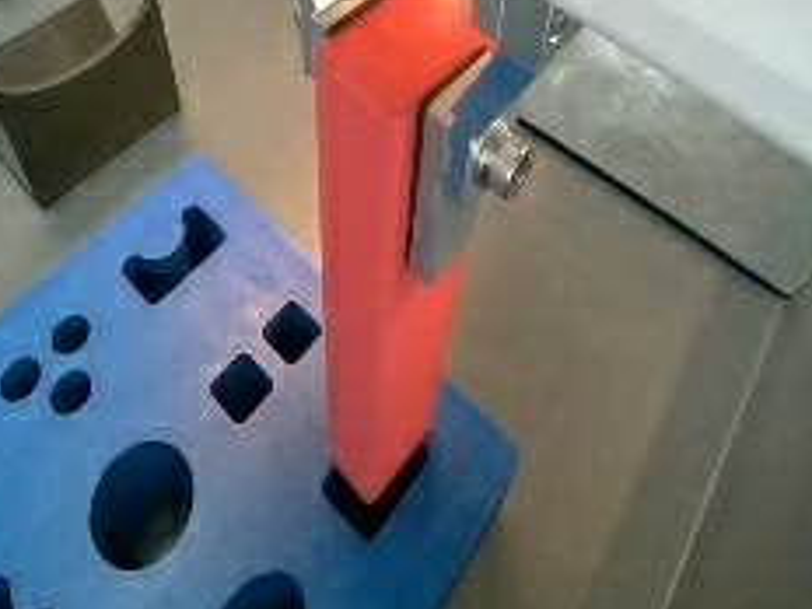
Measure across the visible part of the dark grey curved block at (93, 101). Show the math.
Real size ≈ 10.7 cm
Endpoints: (43, 21), (123, 148)
Size in the image = sqrt((123 - 43)^2 + (148 - 21)^2) = 150 px
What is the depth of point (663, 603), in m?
0.26
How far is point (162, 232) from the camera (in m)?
0.30
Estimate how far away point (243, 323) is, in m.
0.27
